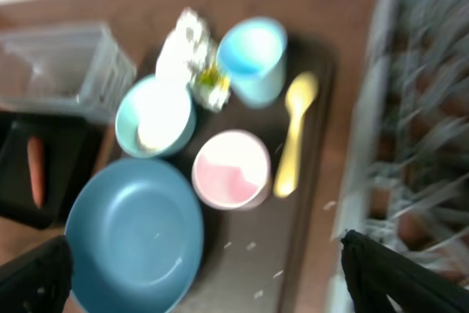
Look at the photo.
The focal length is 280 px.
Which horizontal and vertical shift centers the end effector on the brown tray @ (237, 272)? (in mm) right by 41, down by 190
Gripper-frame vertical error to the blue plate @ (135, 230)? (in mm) down by 190
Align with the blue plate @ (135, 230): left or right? left
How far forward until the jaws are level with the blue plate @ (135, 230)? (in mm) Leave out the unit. 243
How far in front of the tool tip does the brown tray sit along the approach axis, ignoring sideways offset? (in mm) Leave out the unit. 170
